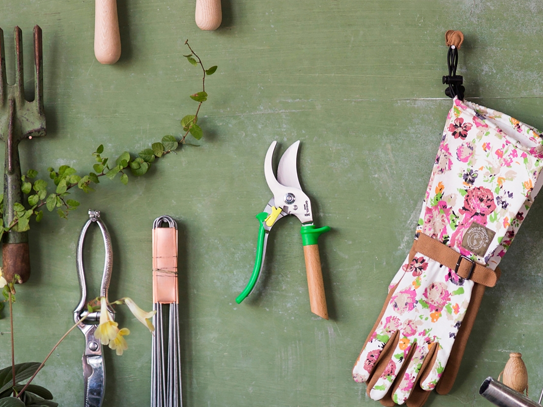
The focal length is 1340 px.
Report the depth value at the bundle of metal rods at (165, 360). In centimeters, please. I'd say 150.2 cm.
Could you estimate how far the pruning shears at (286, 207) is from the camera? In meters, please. 1.509 m.
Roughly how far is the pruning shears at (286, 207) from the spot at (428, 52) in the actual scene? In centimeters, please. My estimate is 24.3 cm.
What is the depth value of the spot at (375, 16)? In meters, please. Maybe 1.535 m.
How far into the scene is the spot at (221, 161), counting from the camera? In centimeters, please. Roughly 152.7 cm.
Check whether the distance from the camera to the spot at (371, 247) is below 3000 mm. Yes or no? Yes
